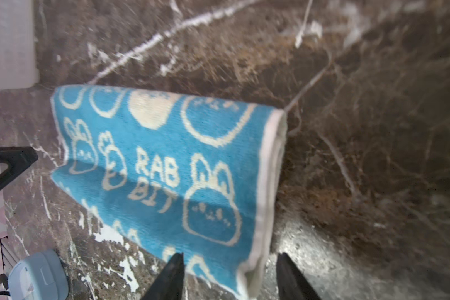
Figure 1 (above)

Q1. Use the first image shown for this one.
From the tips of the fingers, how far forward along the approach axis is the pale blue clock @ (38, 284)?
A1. ~0.115 metres

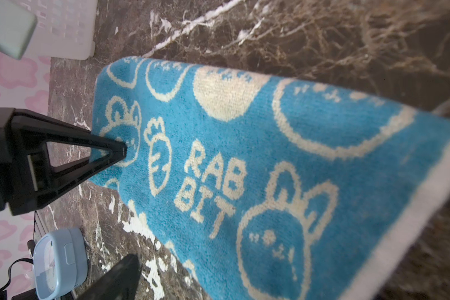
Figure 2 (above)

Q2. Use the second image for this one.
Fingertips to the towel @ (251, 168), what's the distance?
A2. ~0.049 metres

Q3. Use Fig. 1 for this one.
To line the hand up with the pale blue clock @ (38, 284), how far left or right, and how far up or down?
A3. Left 0.291 metres and down 0.206 metres

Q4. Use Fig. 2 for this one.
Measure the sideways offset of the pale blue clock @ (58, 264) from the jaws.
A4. Left 0.248 metres

